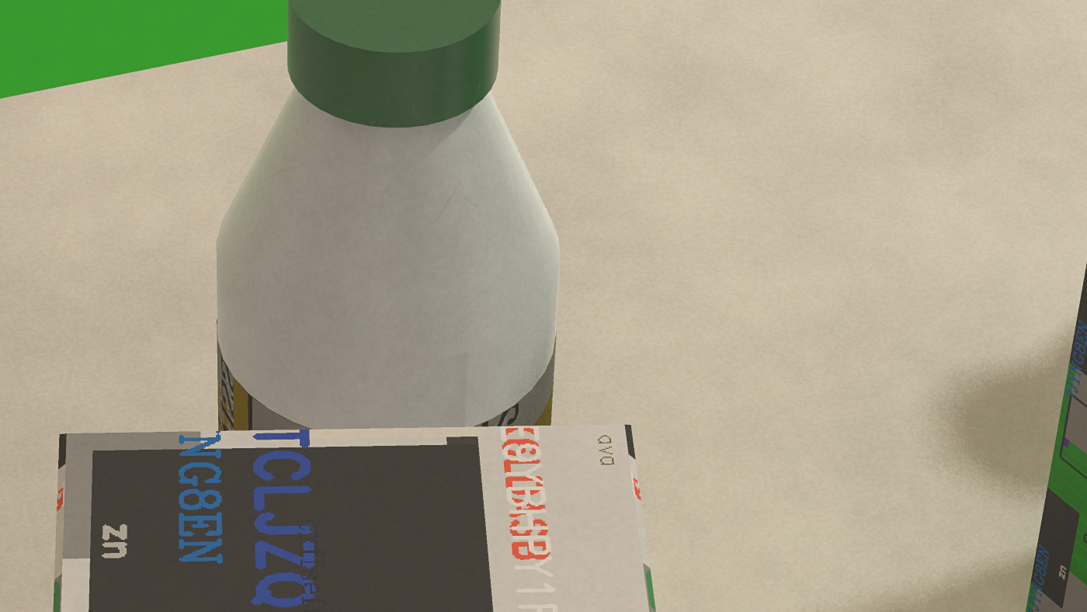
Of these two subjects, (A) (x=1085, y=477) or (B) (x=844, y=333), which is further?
(B) (x=844, y=333)

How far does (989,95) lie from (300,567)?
0.421 m

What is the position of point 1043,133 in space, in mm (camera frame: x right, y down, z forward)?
(101, -35, 772)

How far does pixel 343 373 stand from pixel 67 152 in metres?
0.218

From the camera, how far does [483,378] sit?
555 millimetres

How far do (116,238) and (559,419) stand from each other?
3.83 inches

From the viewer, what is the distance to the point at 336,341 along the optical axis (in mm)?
547

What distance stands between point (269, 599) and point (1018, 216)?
394mm

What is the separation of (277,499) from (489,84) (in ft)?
0.521

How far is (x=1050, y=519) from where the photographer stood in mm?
648

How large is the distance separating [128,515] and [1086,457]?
279 millimetres

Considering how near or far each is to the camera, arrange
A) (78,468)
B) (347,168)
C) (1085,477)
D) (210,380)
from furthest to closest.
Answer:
(210,380) → (1085,477) → (347,168) → (78,468)

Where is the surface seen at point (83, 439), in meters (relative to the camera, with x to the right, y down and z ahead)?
(-0.048, 0.014, 0.396)

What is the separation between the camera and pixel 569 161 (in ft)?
2.489

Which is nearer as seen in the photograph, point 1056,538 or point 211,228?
point 1056,538

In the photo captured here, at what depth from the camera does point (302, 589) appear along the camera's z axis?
38.1cm

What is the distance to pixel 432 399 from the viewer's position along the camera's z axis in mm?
553

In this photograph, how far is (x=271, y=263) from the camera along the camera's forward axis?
550 millimetres

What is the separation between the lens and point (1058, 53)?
31.24 inches

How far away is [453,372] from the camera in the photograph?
1.809ft

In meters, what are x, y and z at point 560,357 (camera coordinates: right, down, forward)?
(0.003, 0.010, 0.713)

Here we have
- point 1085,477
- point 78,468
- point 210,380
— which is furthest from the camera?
point 210,380

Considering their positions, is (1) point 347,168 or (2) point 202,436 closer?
(2) point 202,436
